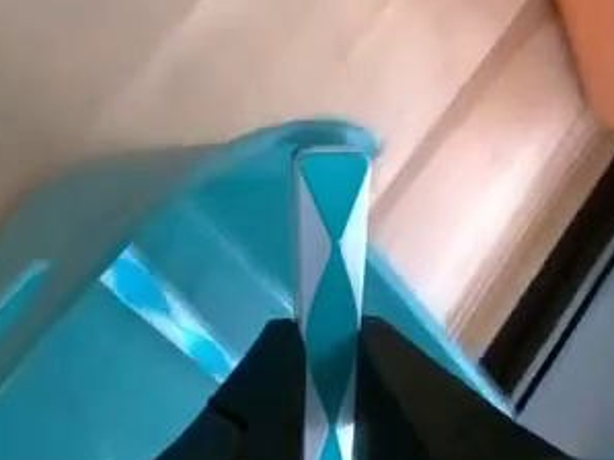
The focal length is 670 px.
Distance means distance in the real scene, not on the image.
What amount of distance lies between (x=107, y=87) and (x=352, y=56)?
0.252 feet

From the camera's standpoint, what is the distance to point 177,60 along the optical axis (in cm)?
16.7

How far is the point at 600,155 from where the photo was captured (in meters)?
0.292

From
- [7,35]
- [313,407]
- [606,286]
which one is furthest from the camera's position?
[606,286]

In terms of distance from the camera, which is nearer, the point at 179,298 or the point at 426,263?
the point at 179,298

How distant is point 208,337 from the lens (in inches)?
7.31

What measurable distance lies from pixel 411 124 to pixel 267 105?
0.057 m

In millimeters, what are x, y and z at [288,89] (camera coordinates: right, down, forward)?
(-6, -40, 189)

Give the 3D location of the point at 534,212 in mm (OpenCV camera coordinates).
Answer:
(90, -7, 273)

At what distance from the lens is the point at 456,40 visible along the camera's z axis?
0.226m

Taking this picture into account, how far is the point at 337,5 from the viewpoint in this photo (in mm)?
193

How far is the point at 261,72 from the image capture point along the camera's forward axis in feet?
0.600

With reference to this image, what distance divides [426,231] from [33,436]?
14.3cm

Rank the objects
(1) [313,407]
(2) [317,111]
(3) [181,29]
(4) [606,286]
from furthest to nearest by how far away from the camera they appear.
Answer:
(4) [606,286]
(2) [317,111]
(3) [181,29]
(1) [313,407]

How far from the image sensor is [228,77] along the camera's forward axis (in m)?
0.177

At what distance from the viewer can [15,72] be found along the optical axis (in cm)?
14.4

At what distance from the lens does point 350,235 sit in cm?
9.2

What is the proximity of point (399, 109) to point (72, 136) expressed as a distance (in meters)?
0.106

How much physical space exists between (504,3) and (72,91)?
6.10 inches

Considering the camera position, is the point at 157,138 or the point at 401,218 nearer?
the point at 157,138

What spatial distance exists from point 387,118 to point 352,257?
129 millimetres

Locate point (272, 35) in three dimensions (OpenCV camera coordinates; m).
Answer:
(-0.010, -0.053, 0.182)

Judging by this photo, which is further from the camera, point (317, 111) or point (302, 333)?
point (317, 111)
